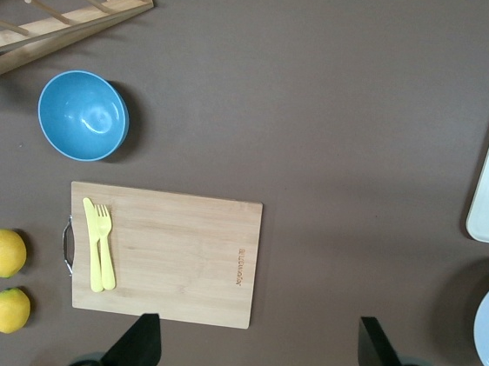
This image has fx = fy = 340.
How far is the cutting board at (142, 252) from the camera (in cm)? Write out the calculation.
Physical size ≈ 32.5 cm
Endpoints: (74, 244), (255, 266)
Size in the image = √((255 - 74)² + (266 - 244)²) = 182 px
Distance = focal length · physical size / size in the image = 340 · 32.5 / 182 = 60.7 cm
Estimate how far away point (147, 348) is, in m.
0.136
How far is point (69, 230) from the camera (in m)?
0.599
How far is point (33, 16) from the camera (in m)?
0.534
